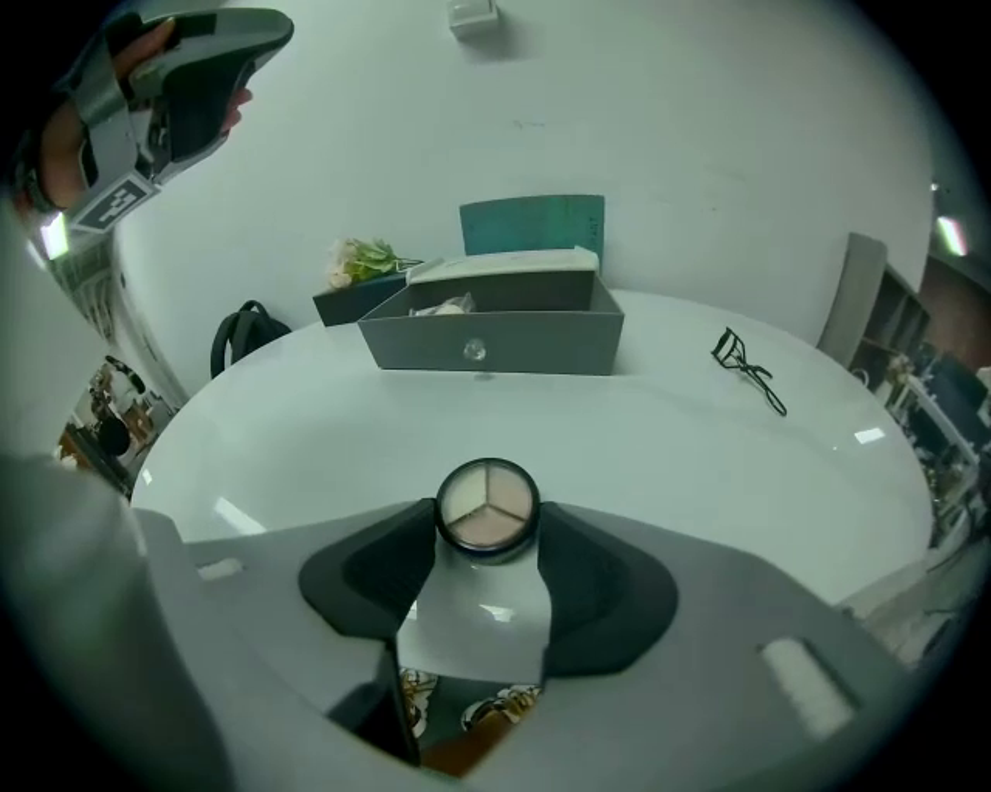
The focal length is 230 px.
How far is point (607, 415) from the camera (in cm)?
16.5
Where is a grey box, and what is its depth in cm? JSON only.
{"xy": [511, 342], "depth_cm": 19.4}
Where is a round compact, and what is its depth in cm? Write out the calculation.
Location: (488, 506)
Opposite edges: (488, 458), (488, 556)
Size in the image = 556 - 458 = 98 px
Actual size ~ 4.4 cm
Distance = focal length * actual size / size in the image = 230 * 4.4 / 98 = 10.3 cm
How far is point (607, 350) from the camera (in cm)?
18.0
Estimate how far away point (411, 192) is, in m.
0.370
